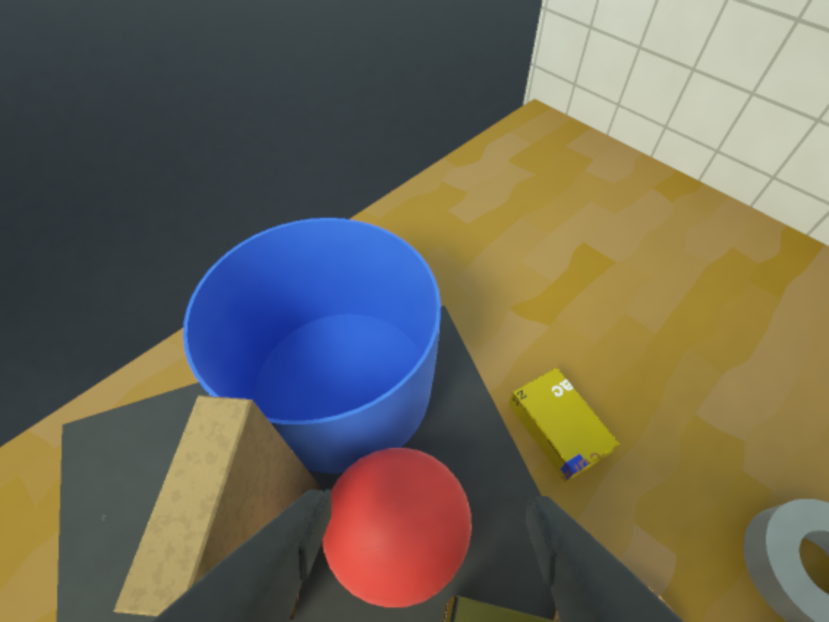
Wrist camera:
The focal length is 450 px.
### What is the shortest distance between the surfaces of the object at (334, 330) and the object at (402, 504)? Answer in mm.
approximately 5 mm

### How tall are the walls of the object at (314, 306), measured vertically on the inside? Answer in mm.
approximately 82 mm

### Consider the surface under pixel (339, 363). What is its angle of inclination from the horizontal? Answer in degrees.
approximately 0°

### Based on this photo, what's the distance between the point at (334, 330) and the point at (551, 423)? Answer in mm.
approximately 155 mm

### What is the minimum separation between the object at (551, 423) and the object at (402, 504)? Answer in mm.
approximately 62 mm

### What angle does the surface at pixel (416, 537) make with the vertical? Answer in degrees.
approximately 65°

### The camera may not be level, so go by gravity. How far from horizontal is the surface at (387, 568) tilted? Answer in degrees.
approximately 39°

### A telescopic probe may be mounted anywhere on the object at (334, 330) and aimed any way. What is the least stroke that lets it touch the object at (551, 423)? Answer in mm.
approximately 49 mm

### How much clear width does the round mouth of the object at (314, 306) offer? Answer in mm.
approximately 118 mm

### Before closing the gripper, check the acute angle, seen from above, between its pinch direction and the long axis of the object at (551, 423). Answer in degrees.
approximately 58°

